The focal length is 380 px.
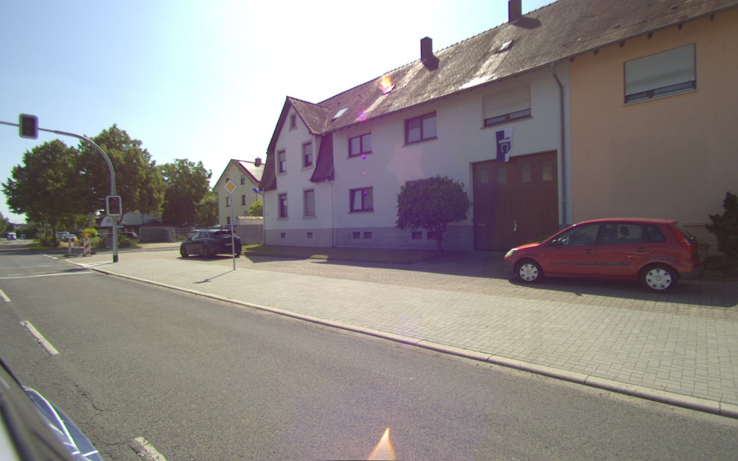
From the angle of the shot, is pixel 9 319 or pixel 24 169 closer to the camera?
pixel 9 319

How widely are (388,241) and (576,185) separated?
9.02 m

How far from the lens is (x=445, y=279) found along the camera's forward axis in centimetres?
1079

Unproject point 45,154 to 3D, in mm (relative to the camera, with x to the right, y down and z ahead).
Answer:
(-34829, -8017, 42083)

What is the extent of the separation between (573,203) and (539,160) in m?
2.09

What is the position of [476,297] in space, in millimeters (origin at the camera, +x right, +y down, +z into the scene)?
(2428, 1423, 8255)

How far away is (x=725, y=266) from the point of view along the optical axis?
30.0 feet

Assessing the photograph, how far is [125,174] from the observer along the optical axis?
39.0 metres

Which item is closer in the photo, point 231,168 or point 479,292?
point 479,292

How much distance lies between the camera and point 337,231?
74.2ft

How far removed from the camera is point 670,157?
11621 millimetres

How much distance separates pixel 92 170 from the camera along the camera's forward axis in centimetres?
3805

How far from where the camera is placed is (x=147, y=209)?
40.3 metres

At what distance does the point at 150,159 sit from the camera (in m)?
43.0

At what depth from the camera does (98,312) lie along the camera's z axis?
7.76 m

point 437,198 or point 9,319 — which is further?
point 437,198

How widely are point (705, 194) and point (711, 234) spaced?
4.64 feet

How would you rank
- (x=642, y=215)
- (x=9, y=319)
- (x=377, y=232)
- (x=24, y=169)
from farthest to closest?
(x=24, y=169) > (x=377, y=232) > (x=642, y=215) > (x=9, y=319)

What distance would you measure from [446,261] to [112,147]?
130 feet

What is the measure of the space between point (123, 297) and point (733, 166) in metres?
16.3

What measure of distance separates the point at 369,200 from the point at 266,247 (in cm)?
1103

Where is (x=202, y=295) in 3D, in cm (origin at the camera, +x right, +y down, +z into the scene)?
(-400, 160, 956)

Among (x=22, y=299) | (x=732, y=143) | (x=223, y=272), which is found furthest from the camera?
(x=223, y=272)
